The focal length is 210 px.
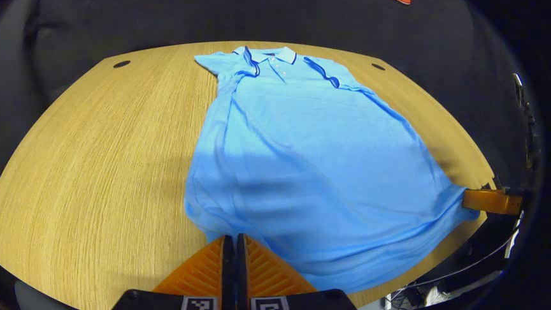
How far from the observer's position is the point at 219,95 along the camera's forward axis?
302mm

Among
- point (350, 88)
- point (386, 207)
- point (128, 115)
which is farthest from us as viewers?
point (350, 88)

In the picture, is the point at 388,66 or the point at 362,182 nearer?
the point at 362,182

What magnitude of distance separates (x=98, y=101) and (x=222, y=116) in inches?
11.57

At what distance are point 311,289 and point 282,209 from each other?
4.40 inches

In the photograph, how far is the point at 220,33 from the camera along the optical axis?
57.1 centimetres

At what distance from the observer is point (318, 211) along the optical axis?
0.194m

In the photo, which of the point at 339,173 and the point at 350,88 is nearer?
the point at 339,173

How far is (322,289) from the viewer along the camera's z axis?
0.139 meters

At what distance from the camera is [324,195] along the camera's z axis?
0.682 feet

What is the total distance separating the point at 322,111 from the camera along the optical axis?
1.056ft

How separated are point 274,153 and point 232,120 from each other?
0.084 m

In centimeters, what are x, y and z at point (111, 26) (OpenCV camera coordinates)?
(-51.4, -51.9, 38.1)

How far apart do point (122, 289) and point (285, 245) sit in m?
0.161

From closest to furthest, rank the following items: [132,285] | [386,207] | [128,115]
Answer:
1. [132,285]
2. [386,207]
3. [128,115]

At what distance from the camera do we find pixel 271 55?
1.661ft

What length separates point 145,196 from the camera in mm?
179

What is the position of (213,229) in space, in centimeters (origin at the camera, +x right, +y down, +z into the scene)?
(-5.3, 7.6, 16.5)

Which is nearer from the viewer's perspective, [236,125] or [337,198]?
[337,198]

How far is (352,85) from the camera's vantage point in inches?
15.93

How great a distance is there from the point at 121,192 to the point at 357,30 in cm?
90.4

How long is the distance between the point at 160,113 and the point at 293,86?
244 mm

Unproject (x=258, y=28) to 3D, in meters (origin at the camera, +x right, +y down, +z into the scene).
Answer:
(-0.033, -0.500, 0.582)
